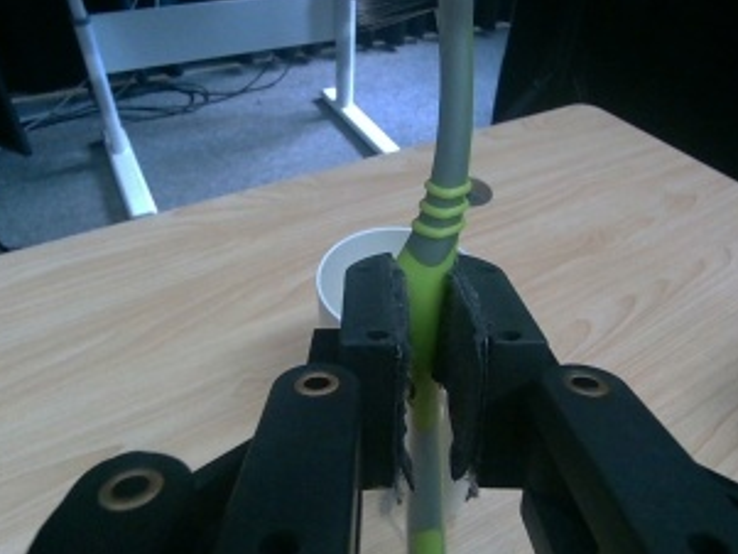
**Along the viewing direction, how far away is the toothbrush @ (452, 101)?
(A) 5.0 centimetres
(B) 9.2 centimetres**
B

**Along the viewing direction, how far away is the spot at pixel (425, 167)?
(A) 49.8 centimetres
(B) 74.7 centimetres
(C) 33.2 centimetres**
A

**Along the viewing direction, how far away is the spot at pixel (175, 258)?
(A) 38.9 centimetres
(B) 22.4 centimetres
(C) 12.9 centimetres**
A

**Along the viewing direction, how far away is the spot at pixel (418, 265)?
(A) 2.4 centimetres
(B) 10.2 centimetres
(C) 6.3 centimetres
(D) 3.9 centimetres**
B

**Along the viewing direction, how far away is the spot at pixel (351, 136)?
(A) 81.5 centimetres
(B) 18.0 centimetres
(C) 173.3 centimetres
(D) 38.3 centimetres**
C

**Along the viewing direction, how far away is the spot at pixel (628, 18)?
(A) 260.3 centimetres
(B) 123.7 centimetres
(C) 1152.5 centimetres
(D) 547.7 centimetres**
B

